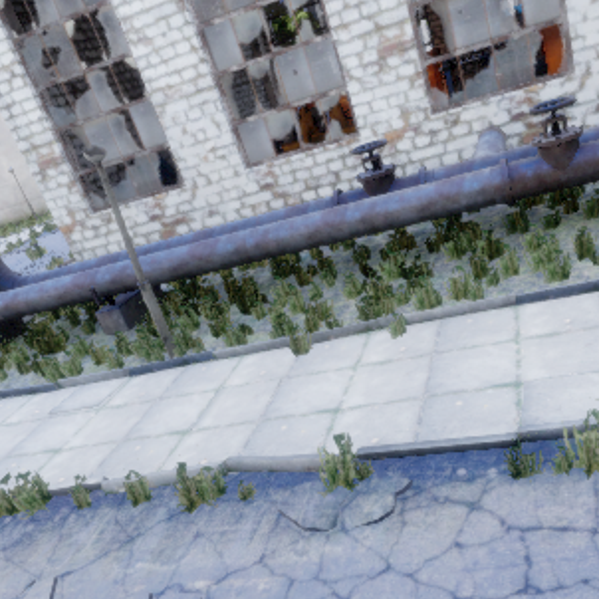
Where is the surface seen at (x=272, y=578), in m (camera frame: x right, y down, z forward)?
(-0.21, 2.23, 4.86)

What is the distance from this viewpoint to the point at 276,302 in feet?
33.7

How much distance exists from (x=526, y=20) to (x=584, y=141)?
42832 millimetres

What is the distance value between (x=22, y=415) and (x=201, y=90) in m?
8.36

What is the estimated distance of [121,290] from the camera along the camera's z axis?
12.5 meters

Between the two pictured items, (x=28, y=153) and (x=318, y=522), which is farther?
(x=28, y=153)

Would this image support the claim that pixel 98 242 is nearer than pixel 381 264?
No

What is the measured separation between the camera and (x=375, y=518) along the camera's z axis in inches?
199

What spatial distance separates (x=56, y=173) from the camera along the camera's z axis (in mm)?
17051

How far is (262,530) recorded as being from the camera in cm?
547

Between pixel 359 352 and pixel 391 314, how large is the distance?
111cm

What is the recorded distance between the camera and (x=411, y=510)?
504cm

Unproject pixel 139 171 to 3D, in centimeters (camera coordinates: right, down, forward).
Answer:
(-493, -387, 2116)

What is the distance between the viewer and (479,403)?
6.21m

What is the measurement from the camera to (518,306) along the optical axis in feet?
26.3

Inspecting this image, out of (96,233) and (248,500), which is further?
(96,233)

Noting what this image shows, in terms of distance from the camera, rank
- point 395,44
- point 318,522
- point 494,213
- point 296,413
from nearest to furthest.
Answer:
point 318,522
point 296,413
point 494,213
point 395,44

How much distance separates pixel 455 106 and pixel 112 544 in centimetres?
1125

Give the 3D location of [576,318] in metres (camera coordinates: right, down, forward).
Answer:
(3.25, 0.24, 7.20)

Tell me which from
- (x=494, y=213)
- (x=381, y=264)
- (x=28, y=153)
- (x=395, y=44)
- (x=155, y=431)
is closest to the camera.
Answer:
(x=155, y=431)

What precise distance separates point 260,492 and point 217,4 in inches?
1080

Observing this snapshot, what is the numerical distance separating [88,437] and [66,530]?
2.16 m

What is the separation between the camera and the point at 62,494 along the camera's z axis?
733cm
